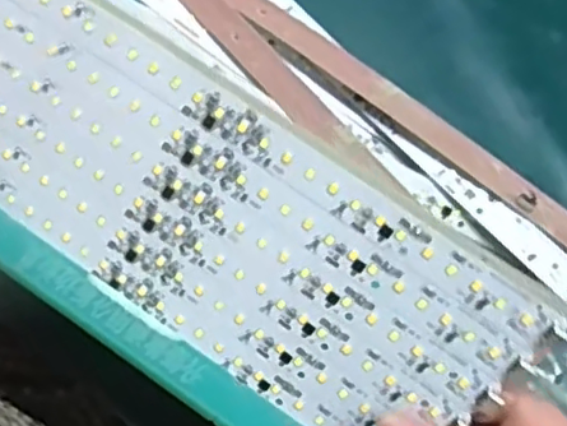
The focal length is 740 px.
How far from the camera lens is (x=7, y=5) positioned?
0.275 metres

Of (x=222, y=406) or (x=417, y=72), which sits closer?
(x=222, y=406)

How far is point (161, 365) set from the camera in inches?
11.76

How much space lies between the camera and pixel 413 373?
11.34 inches

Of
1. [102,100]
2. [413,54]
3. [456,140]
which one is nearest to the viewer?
[102,100]

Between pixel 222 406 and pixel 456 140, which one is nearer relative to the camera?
pixel 222 406

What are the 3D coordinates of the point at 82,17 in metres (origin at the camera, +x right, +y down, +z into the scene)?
(-0.076, -0.074, 0.271)

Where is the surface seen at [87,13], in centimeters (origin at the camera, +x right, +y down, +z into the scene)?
(-7.4, -7.5, 27.1)

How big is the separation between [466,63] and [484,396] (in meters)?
0.211

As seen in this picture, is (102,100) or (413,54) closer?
(102,100)

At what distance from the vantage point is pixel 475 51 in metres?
0.430

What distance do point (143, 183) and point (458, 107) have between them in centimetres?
20.4

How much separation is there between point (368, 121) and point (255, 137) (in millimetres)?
140

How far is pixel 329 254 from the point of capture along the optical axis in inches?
11.05

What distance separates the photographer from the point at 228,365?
307 millimetres

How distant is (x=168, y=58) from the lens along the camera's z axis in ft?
0.892

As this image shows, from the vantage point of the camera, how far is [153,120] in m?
0.280

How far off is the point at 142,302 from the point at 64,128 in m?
0.080

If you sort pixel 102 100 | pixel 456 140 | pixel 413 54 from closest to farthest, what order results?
1. pixel 102 100
2. pixel 456 140
3. pixel 413 54

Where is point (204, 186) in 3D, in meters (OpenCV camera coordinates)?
(-0.031, -0.010, 0.284)

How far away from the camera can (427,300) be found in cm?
27.7

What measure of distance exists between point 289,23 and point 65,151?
0.164 meters

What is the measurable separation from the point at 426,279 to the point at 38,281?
15.4 cm
